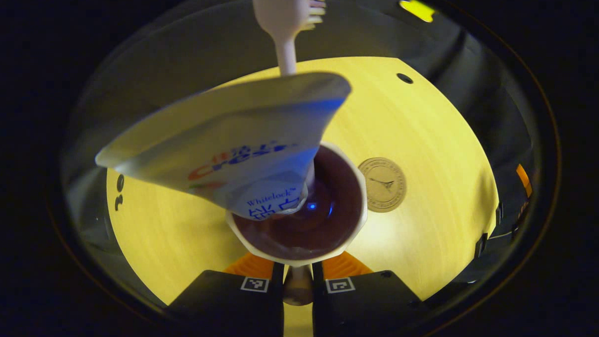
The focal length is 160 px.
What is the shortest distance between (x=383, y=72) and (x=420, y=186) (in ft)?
1.160

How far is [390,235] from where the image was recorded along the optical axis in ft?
0.620

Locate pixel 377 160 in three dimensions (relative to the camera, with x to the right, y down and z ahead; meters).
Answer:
(0.124, -0.015, 0.230)

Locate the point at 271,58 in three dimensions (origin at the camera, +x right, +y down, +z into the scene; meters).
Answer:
(-0.060, -0.266, 0.257)

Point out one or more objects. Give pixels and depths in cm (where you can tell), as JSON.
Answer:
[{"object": "round tan coaster", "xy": [382, 184], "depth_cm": 21.6}, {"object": "cup", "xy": [300, 219]}]

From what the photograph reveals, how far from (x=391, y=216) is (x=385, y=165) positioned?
0.300ft

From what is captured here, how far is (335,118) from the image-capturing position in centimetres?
25.6

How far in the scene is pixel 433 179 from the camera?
21.6 centimetres

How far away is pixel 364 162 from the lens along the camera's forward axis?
0.752 ft

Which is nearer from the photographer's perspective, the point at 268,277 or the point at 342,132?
the point at 268,277

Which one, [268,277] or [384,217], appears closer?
[268,277]

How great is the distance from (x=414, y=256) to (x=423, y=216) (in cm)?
8.0

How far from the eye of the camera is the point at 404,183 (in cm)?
21.6

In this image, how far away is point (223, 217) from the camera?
206mm

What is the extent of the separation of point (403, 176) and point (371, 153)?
0.070 m

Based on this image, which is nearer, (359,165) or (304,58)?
(359,165)

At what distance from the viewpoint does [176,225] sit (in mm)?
194

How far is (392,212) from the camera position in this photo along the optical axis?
0.202m
